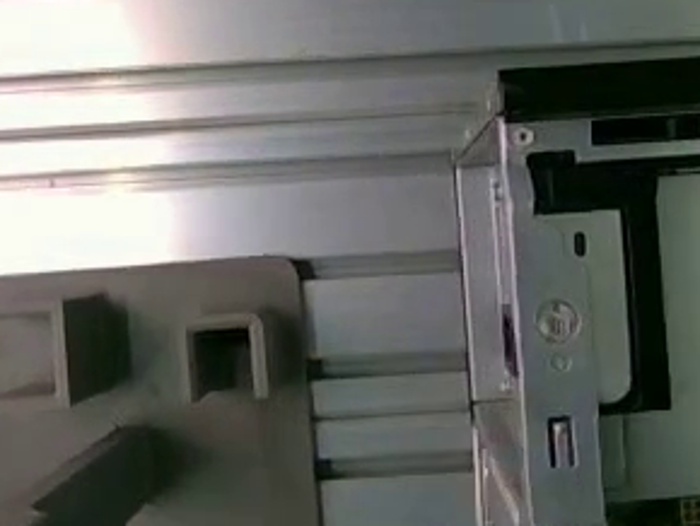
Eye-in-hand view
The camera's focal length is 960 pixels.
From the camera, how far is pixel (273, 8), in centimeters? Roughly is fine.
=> 38 centimeters.
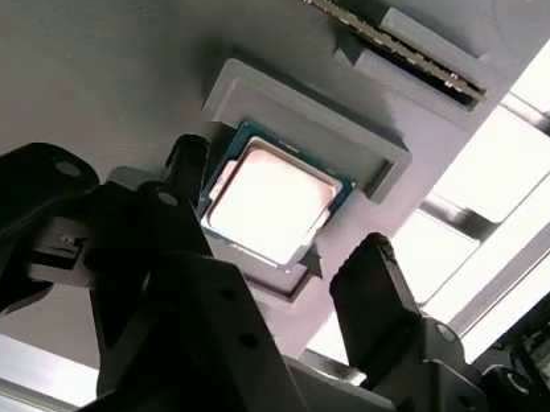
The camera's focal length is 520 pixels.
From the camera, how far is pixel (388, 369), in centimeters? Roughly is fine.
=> 12 centimeters.
